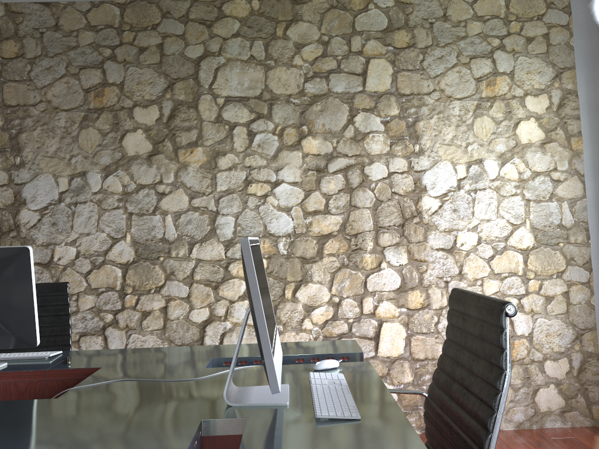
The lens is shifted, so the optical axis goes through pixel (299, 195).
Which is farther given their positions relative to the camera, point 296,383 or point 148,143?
point 148,143

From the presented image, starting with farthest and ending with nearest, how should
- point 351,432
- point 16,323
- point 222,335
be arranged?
point 222,335, point 16,323, point 351,432

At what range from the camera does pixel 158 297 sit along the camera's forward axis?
3.18m

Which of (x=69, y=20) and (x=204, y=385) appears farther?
(x=69, y=20)

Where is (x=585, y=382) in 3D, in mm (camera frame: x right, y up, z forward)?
(1769, -1153, 3200)

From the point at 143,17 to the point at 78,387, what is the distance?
7.91ft

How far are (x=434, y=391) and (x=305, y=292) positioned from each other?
1.54m

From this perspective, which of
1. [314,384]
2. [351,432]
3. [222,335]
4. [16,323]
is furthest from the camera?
[222,335]

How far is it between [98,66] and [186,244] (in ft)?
4.15

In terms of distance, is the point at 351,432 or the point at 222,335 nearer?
the point at 351,432

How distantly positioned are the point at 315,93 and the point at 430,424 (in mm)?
2180

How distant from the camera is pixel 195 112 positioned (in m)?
3.29

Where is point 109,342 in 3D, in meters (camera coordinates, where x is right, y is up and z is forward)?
(-1.16, -0.90, 3.15)

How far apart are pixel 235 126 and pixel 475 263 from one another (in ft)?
5.72

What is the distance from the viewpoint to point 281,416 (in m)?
1.39

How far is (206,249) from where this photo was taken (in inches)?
126

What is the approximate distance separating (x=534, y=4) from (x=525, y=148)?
37.6 inches

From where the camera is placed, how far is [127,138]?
3258 millimetres

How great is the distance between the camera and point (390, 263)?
323 centimetres

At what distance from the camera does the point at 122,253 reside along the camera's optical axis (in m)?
3.21

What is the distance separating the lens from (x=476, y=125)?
3.32 m

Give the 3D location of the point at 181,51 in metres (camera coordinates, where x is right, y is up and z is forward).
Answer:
(-0.76, 0.93, 3.32)

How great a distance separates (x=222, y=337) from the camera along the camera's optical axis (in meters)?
3.17
